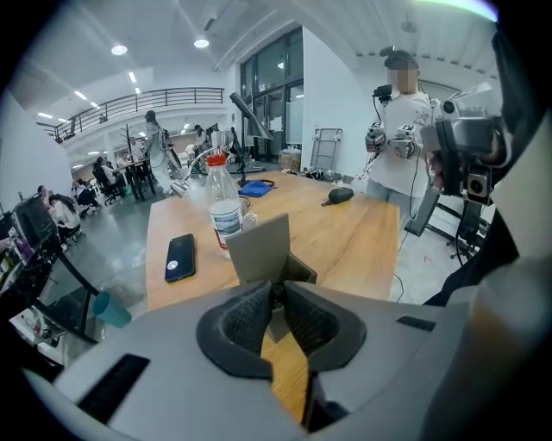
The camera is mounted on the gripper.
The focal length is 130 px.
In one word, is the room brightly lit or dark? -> Bright
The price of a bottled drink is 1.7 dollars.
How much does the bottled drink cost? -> The bottled drink costs 1.7 dollars.
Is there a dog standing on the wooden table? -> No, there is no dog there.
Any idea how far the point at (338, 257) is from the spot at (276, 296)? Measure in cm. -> Roughly 26.3 cm in a straight line.
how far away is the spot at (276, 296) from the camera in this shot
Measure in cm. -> 10.0 cm from the camera.
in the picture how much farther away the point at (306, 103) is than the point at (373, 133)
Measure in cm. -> Around 194.8 cm deeper.
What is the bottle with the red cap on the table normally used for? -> It is normally used for holding a liquid, such as a drink.
